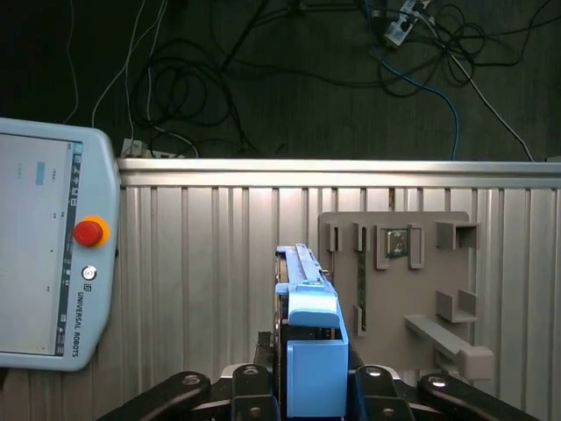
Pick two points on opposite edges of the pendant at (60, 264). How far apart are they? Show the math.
Actual size ≈ 29.4 cm
Edges: (60, 124), (60, 370)
Apparent size = 370 - 124 = 246 px
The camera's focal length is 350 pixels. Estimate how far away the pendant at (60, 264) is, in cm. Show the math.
Depth = focal length * actual size / apparent size = 350 * 29.4 / 246 = 41.8 cm
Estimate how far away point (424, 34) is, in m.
1.256
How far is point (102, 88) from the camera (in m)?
1.197
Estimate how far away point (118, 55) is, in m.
1.199
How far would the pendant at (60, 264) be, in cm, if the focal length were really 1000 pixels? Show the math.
Depth = focal length * actual size / apparent size = 1000 * 29.4 / 246 = 119.5 cm
